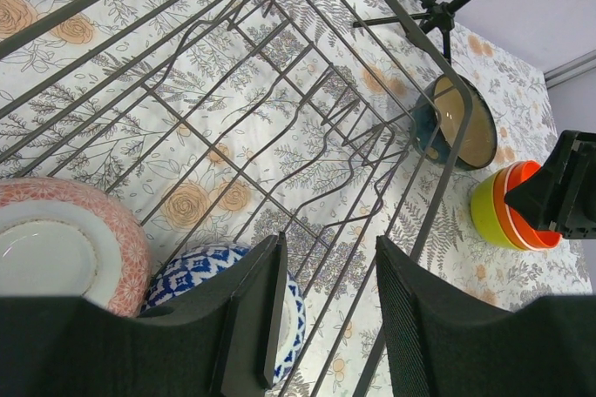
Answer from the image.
**Sliding the camera sideways to get the orange bowl at [543, 239] out of the shot quickest, which way should it move, right or left?**
Left

**Stitching this image onto the left end of a panorama, would the yellow-green bowl at [484, 216] sit nearer the stitch line than the far edge?**
Yes

**Starting from the middle of the photo, should the arm slide left or right to touch the orange bowl at [543, 239]?**
Right

